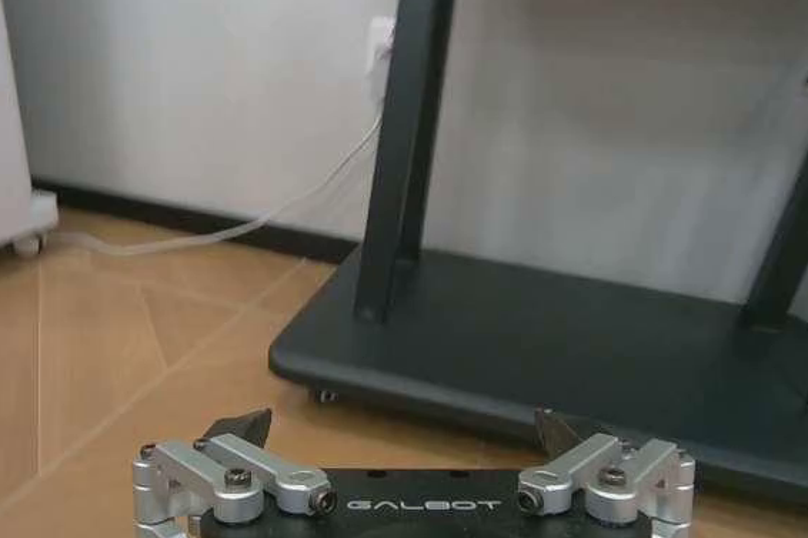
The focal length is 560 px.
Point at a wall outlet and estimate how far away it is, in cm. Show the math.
Pixel: (379, 46)
Endpoints: (375, 101), (382, 18)
Size in the image = √((382 − 375)² + (101 − 18)²) = 83 px
True size ≈ 12.6 cm
Distance = focal length × true size / size in the image = 560 × 12.6 / 83 = 85.0 cm
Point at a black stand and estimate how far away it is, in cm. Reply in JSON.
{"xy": [480, 344], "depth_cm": 66.7}
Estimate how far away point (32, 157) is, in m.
1.178
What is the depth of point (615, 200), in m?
0.877
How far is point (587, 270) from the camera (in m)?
0.931
